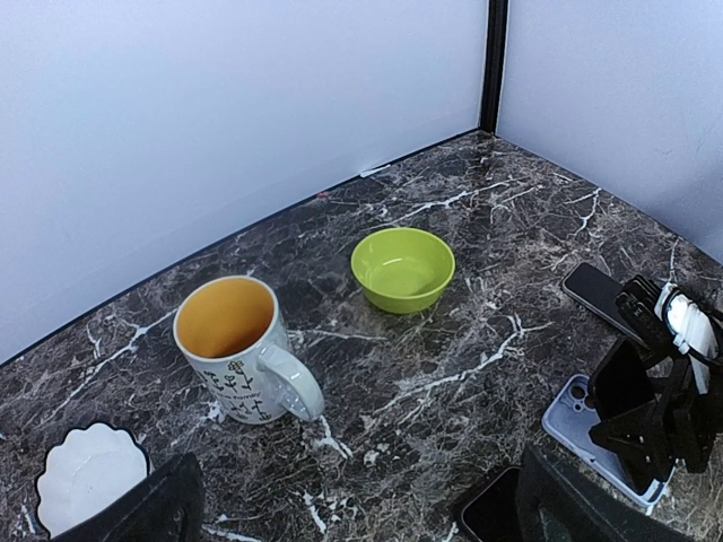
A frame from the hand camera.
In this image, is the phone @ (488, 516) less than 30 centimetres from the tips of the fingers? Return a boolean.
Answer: true
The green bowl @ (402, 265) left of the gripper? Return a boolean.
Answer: false
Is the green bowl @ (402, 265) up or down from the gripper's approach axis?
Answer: down
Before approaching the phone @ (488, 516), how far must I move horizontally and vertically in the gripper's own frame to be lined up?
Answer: right: 10.6 centimetres; down: 19.5 centimetres
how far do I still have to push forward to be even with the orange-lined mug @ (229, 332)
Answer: 22.9 centimetres
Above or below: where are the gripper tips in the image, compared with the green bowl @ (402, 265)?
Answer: below
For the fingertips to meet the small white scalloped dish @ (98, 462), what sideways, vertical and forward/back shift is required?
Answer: left: 25.7 centimetres; down: 20.7 centimetres; forward: 13.2 centimetres
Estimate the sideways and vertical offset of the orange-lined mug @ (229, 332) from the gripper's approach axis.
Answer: left: 11.7 centimetres; down: 10.3 centimetres
